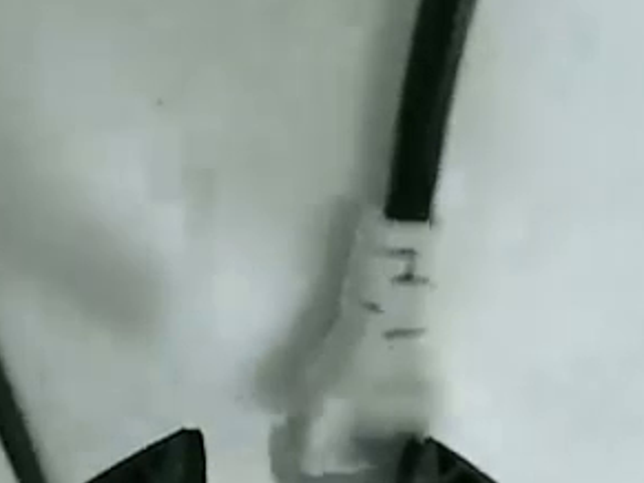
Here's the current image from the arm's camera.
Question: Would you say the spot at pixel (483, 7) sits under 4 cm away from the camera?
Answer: no

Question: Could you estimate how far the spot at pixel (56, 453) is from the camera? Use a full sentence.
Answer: The camera sees the spot at pixel (56, 453) at a depth of 13.7 cm.

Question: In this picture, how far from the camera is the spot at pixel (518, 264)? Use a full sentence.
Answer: The range from the camera to the spot at pixel (518, 264) is 11.5 cm.

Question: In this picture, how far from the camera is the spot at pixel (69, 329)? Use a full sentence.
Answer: The spot at pixel (69, 329) lies at roughly 12.4 cm from the camera.

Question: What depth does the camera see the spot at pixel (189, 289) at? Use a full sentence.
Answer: From the viewpoint of this photo, the spot at pixel (189, 289) is 11.9 cm away.

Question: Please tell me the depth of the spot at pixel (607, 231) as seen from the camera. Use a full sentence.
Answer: The photo places the spot at pixel (607, 231) at a depth of 11.2 cm.

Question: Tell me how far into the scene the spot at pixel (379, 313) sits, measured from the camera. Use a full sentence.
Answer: Seen from the camera, the spot at pixel (379, 313) lies at a depth of 11.7 cm.

